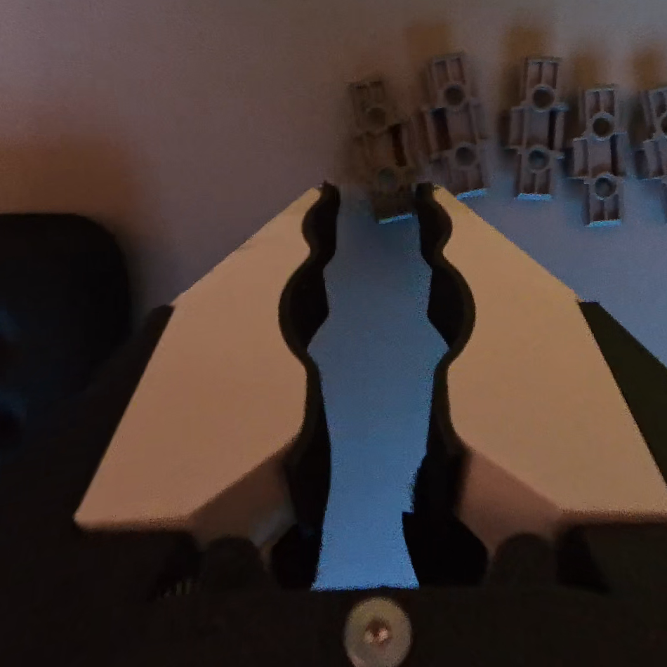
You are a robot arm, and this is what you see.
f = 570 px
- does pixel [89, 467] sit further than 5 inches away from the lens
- Nope
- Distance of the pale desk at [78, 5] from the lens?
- 5.7 inches
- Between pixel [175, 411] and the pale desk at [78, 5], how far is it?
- 4.9 inches
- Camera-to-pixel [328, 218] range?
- 5.0 inches
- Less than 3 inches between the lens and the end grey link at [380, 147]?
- Nope
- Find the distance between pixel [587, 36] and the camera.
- 5.5 inches
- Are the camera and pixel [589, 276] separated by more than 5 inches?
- Yep
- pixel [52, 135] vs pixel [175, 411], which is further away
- Pixel [52, 135]
